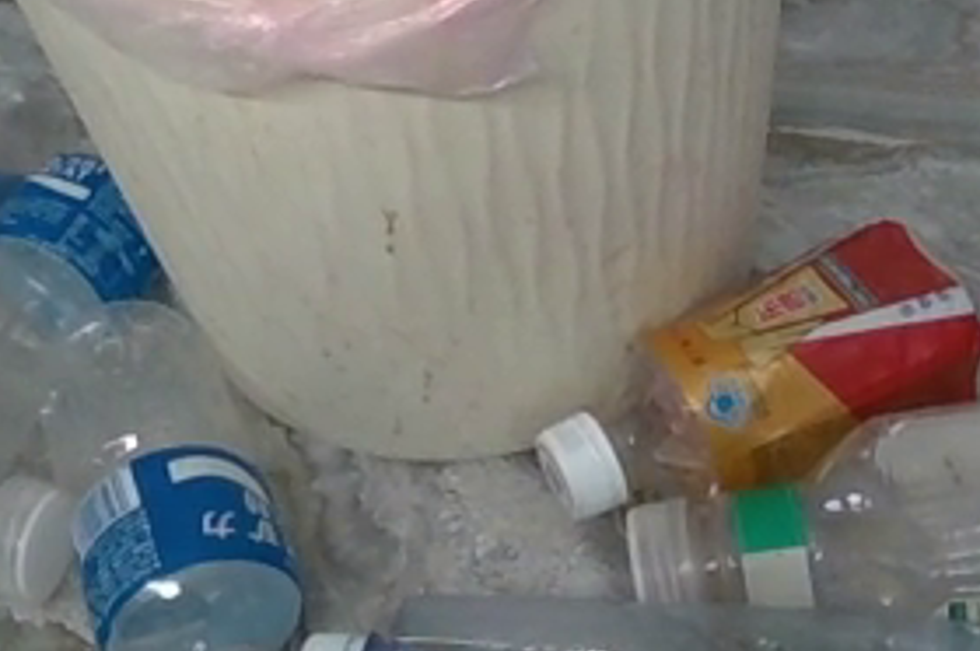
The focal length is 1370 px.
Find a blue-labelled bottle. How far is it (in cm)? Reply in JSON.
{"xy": [190, 579], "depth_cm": 38.6}
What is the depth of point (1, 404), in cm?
46.9
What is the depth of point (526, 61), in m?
0.328
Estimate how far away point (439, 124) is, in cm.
34.2
